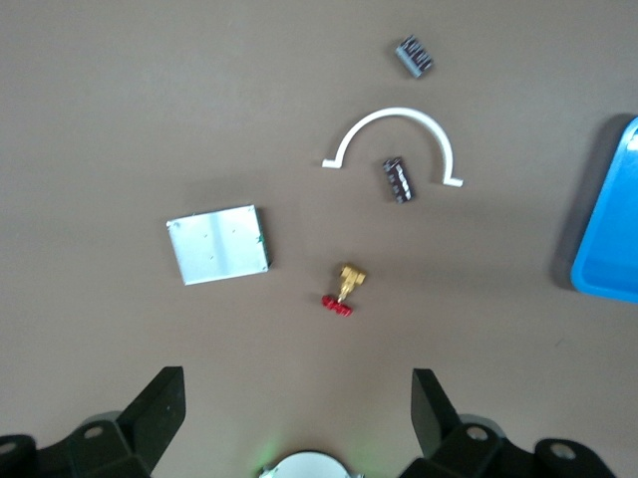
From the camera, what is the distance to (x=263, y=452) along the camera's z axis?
0.697 metres

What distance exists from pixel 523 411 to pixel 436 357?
0.625 ft

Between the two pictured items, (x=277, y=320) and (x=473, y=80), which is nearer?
(x=473, y=80)

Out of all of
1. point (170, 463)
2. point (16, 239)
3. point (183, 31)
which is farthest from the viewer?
point (170, 463)

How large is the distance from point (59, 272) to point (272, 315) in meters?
0.350

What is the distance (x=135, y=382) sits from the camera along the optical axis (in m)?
0.666

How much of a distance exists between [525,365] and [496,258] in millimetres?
199

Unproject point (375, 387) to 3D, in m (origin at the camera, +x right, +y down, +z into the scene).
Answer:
(0.090, 0.246, 0.656)

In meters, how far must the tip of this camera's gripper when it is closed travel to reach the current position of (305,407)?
0.554

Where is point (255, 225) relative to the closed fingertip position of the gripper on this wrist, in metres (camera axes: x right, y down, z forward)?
(-0.084, -0.087, 0.385)

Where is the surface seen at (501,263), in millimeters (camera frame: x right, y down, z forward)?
(277, 31, 594)

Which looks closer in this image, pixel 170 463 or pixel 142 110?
pixel 142 110

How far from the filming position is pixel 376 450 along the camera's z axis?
69.0 cm

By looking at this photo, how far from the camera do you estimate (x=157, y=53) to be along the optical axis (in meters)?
0.530

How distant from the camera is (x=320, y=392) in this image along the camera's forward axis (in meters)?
0.662

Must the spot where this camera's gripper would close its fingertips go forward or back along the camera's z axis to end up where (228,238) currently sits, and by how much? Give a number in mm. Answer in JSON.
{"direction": "forward", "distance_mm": 390}

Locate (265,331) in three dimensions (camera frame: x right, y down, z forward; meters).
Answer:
(-0.093, 0.144, 0.634)

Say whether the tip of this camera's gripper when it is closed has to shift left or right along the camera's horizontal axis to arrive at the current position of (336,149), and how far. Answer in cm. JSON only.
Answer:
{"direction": "right", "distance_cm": 3.1}

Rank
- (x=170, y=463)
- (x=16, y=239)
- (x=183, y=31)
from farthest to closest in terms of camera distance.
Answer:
(x=170, y=463), (x=16, y=239), (x=183, y=31)

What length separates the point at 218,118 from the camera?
0.550 metres

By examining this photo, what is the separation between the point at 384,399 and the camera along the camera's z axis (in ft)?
2.171

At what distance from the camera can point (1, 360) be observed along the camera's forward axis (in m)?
0.661

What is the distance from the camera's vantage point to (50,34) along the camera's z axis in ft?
1.733

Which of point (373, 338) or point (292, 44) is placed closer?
point (292, 44)

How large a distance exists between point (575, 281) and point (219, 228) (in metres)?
0.526

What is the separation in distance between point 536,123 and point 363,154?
0.811ft

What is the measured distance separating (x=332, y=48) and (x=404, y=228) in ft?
0.899
